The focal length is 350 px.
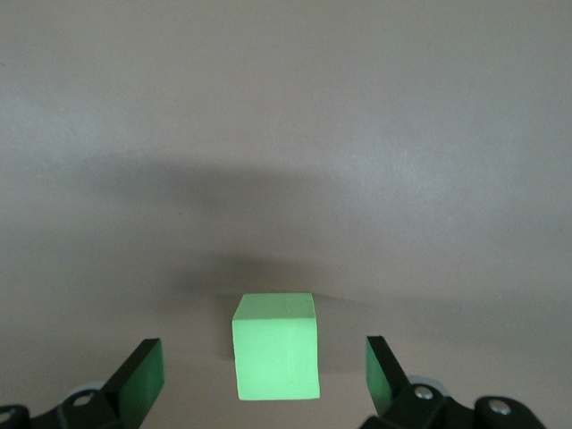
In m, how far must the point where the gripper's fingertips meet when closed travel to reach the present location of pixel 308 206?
0.133

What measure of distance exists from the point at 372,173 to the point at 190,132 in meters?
0.145

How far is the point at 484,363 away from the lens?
0.924 feet

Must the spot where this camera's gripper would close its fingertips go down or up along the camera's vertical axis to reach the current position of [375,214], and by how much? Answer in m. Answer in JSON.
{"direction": "up", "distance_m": 0.060}

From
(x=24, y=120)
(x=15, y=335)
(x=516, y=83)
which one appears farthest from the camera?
(x=15, y=335)

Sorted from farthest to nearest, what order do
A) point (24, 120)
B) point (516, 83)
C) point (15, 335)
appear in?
point (15, 335) > point (24, 120) > point (516, 83)

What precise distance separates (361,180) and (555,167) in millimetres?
143

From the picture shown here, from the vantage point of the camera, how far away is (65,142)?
0.915 feet

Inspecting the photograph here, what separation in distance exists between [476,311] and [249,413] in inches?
8.33

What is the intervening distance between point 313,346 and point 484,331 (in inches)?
6.01

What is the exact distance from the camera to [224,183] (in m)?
0.276

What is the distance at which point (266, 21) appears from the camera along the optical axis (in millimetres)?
255

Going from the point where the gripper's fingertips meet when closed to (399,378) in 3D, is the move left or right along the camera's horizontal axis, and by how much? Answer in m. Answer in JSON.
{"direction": "right", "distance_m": 0.048}

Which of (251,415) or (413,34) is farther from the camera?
(251,415)

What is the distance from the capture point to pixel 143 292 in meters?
0.294

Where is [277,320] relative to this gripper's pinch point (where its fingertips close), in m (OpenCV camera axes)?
(0.004, 0.008, 0.061)

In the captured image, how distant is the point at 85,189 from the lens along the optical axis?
0.929 feet

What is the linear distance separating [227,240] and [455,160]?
0.188 m

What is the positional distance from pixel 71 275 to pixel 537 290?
38.4 cm

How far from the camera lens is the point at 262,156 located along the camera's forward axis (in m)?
0.271

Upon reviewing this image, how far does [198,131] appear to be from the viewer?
27.1 centimetres

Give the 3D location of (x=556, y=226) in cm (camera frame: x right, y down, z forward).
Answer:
(20.5, 0.8, 26.1)

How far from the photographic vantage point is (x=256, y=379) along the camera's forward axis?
0.228 metres

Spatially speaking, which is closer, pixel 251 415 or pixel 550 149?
pixel 550 149

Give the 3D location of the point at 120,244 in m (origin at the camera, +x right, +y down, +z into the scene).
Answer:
(-0.141, 0.024, 0.288)

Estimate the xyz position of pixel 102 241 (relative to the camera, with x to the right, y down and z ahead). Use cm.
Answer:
(-15.6, 2.2, 28.8)
